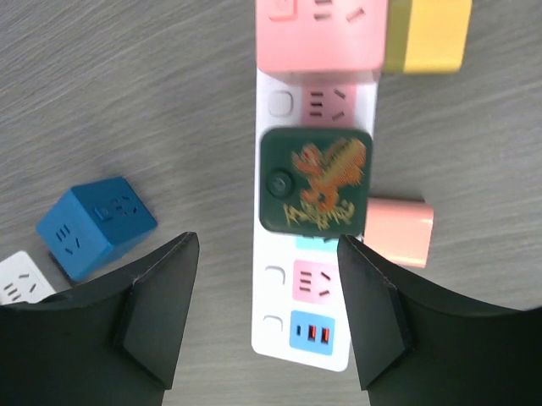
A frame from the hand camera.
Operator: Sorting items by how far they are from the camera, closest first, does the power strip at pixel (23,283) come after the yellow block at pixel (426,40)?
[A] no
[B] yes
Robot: B
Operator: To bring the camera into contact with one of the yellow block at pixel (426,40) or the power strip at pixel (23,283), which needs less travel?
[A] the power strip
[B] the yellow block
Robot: B
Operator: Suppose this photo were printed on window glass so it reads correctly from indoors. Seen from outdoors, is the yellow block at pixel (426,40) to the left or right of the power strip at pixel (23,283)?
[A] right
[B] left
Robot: B
